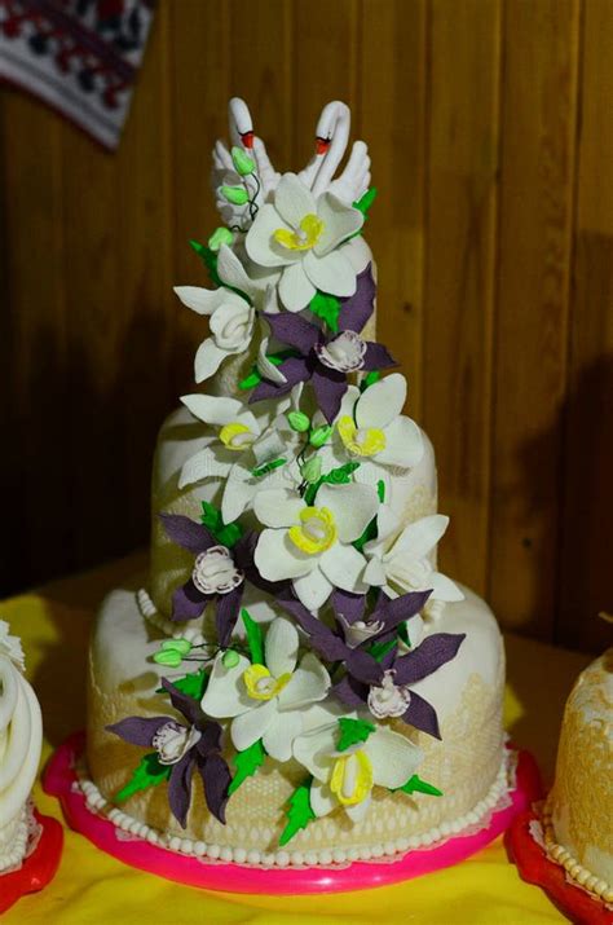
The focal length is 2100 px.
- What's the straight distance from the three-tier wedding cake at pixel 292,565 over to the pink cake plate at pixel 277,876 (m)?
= 0.2
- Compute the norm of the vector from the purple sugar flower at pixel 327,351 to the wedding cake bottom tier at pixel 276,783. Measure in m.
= 0.3
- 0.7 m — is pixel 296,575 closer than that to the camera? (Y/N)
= N
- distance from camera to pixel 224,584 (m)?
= 1.4
